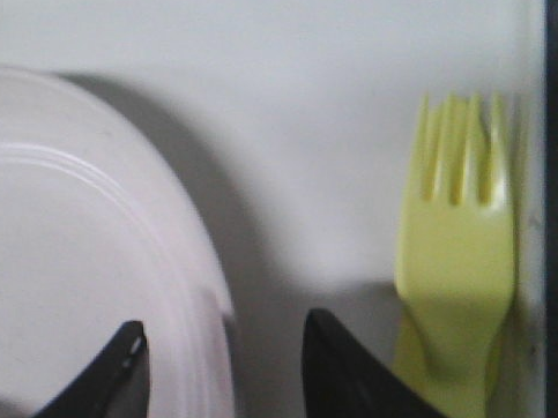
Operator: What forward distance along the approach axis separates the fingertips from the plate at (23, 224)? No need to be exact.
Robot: roughly 7 centimeters
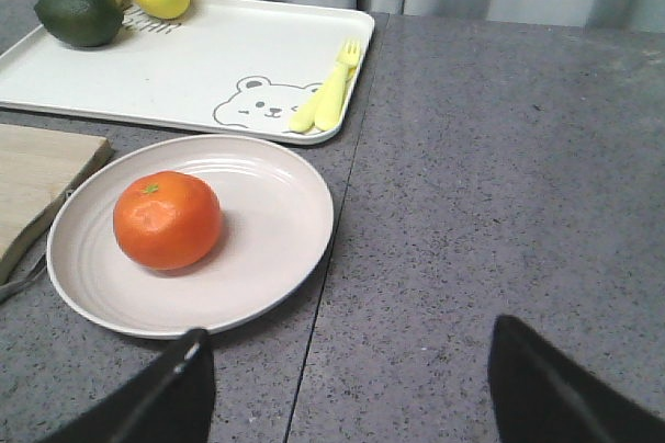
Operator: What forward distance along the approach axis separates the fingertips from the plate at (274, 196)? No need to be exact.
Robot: roughly 32 centimeters
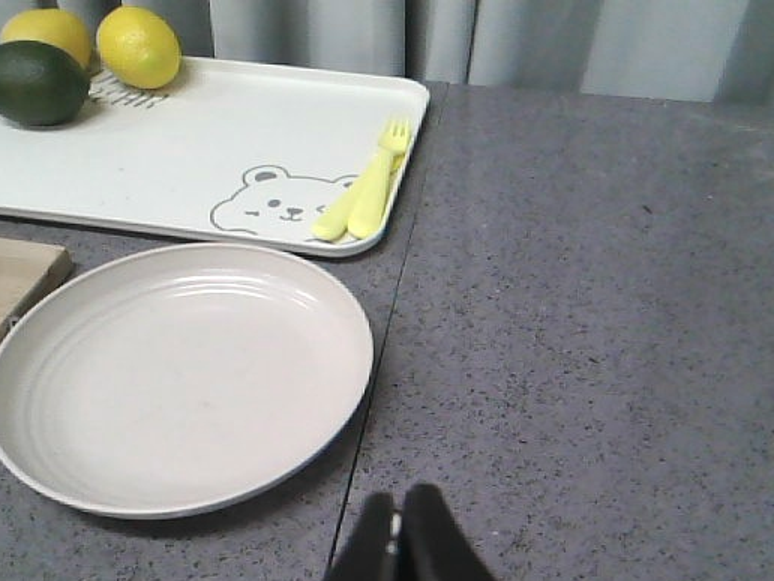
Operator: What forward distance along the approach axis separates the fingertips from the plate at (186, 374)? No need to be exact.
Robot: roughly 29 centimeters
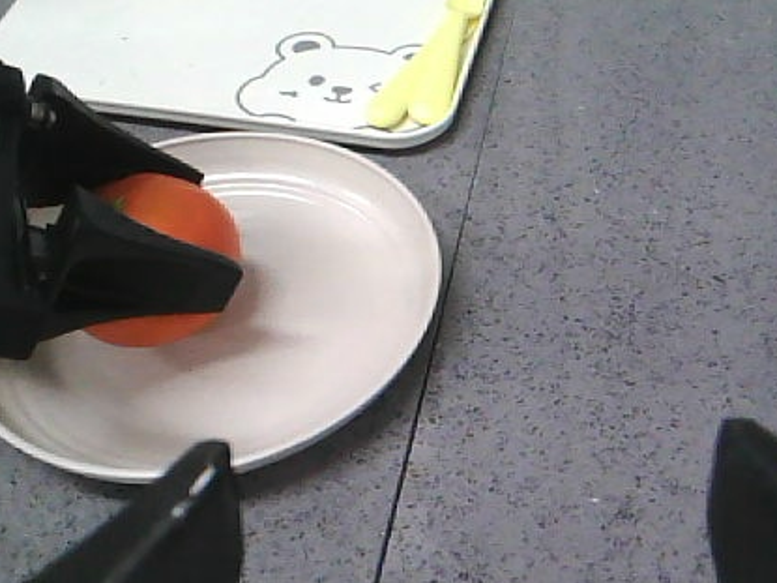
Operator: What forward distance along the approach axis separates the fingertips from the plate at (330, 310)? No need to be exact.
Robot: roughly 27 centimeters
